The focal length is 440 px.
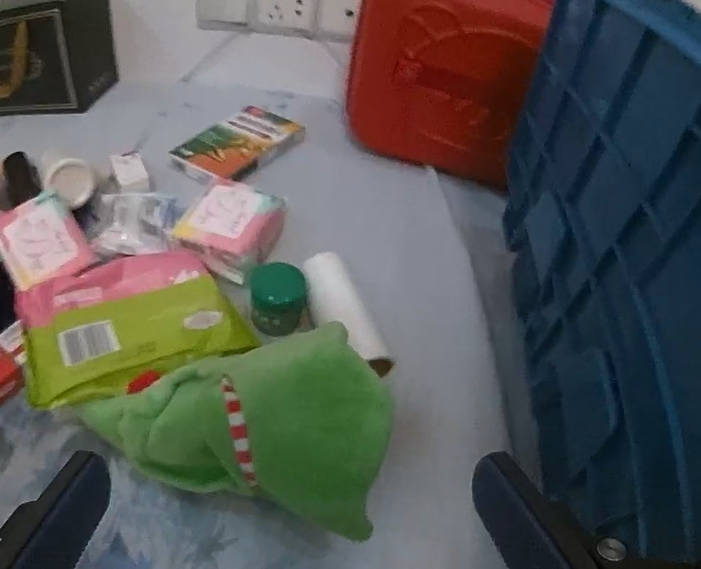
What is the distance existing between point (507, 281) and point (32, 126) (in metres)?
0.637

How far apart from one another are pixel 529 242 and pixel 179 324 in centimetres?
25.2

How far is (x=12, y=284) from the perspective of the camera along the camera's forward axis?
0.288 metres

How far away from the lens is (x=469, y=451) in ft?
0.970

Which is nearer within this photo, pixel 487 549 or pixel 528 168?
pixel 487 549

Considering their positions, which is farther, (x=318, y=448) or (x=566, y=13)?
(x=566, y=13)

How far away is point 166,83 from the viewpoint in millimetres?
576

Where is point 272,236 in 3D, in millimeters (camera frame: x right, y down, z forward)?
(-66, -41, 372)

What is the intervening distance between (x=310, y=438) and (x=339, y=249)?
0.232 m

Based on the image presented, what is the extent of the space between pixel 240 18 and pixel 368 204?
1.070ft

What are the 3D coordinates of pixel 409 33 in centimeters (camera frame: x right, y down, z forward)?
(6.4, -24.4, 37.8)

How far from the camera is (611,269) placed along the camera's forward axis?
0.186 metres

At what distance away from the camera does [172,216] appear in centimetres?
36.8

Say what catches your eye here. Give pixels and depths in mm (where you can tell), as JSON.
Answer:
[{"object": "white roll", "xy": [344, 317]}, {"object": "black gift box", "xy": [29, 53], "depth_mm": 417}, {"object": "crayon box", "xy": [237, 139], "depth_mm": 461}, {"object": "green-capped jar", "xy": [280, 296], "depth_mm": 309}, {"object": "red plastic case", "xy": [437, 60], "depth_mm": 392}, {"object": "green plush", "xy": [272, 432], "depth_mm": 195}]

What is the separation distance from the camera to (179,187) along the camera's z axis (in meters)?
0.423

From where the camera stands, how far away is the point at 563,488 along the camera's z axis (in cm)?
20.1

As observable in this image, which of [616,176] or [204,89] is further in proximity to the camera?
[204,89]

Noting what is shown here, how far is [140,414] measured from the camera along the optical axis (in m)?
0.227
